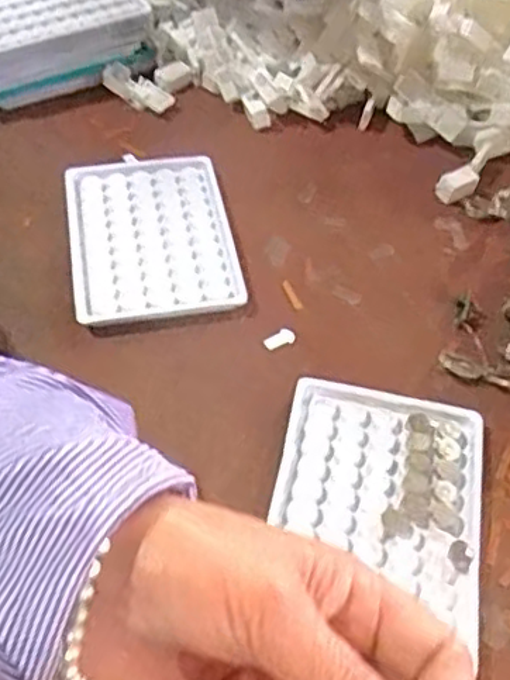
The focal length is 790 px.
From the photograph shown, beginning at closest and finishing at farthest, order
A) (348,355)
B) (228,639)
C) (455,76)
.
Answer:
(228,639), (348,355), (455,76)

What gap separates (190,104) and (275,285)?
7.65 inches

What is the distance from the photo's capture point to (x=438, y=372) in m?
0.432

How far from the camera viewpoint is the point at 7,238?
0.483 m

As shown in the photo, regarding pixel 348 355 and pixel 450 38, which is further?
pixel 450 38

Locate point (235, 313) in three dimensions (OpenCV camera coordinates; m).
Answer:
(-0.011, -0.016, 0.448)

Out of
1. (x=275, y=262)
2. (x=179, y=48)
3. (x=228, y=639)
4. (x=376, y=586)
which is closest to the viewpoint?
(x=228, y=639)

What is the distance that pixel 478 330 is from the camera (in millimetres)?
448

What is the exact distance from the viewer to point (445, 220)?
51.3 cm

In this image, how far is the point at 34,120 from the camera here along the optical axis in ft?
1.830

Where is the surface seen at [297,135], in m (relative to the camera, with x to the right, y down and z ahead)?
(0.032, -0.151, 0.569)

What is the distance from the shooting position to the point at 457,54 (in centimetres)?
53.1

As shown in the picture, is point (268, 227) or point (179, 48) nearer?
point (268, 227)

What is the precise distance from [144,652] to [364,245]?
0.301 metres

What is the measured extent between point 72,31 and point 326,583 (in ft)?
1.468

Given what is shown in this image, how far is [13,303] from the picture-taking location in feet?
1.477

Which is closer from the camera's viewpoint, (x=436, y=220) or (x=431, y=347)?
(x=431, y=347)

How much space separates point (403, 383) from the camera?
422 millimetres

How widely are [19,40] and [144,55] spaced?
0.329ft

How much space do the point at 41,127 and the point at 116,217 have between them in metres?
0.122

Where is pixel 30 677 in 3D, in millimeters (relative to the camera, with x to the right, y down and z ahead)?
(-68, 101, 249)

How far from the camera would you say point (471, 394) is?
427 mm

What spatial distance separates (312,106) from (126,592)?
1.340 ft
